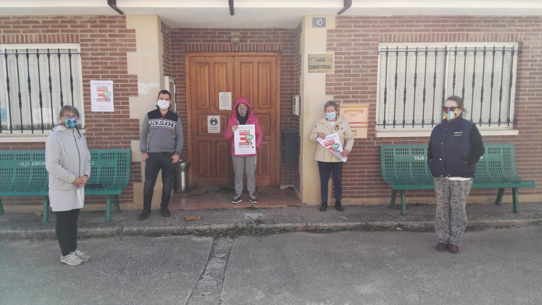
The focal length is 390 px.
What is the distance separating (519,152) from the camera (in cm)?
687

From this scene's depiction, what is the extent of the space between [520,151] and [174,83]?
6.32m

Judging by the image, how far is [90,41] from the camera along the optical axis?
20.6ft

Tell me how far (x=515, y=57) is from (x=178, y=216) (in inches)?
246

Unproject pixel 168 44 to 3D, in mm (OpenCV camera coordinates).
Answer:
(-1865, -1967, 7188)

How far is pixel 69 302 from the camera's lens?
3752 millimetres

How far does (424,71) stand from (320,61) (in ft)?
6.15

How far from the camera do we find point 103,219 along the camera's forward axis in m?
6.03

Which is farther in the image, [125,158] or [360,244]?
[125,158]

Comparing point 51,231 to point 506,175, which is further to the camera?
point 506,175

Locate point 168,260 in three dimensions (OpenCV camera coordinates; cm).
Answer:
(-123, 129, 471)

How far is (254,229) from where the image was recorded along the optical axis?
5.69 meters

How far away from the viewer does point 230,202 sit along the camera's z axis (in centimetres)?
688

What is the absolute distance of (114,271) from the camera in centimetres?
441

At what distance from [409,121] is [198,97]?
396cm

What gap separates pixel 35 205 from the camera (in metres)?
6.57

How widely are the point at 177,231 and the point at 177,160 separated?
1.12 metres

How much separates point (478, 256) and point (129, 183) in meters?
5.25

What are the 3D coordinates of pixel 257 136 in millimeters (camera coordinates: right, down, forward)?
(-224, -274, 6734)

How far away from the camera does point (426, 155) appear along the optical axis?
6633 mm

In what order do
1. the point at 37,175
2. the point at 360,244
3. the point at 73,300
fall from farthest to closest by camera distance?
the point at 37,175, the point at 360,244, the point at 73,300

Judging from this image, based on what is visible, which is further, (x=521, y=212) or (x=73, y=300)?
(x=521, y=212)

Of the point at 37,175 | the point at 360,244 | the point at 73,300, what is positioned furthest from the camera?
the point at 37,175
